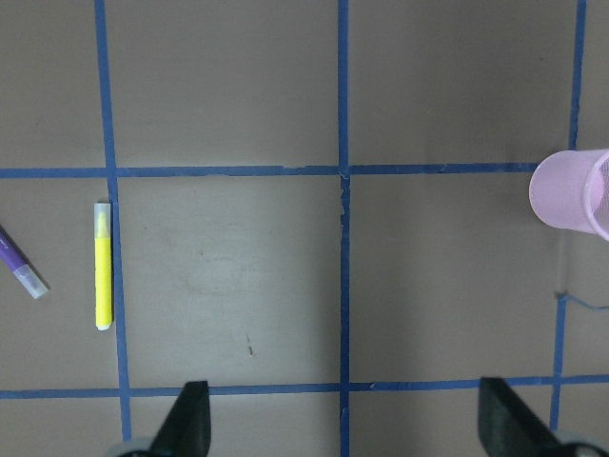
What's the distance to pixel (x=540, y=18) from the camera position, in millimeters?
The depth is 449 millimeters.
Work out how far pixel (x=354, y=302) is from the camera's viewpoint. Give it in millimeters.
About 479 millimeters from the camera.
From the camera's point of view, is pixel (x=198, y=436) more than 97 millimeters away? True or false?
true
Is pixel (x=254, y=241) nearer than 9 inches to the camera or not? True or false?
false
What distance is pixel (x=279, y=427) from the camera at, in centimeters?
Depth: 49.4 centimeters.
